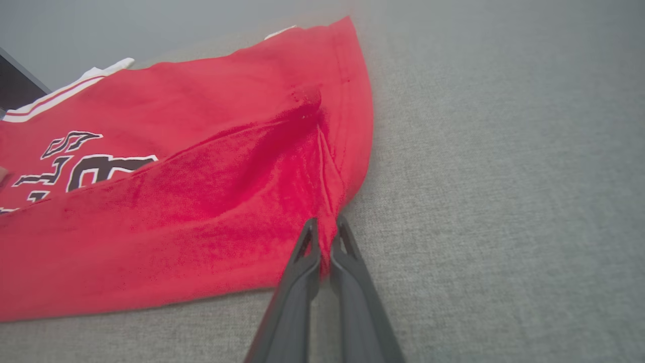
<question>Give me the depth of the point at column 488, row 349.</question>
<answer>8.4 centimeters</answer>
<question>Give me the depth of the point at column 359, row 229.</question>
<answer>11.5 centimeters</answer>
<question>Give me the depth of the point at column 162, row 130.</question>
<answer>17.8 centimeters</answer>
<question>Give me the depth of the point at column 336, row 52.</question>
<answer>18.0 centimeters</answer>
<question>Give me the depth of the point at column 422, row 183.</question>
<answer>12.1 centimeters</answer>
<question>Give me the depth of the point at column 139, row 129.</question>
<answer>18.3 centimeters</answer>
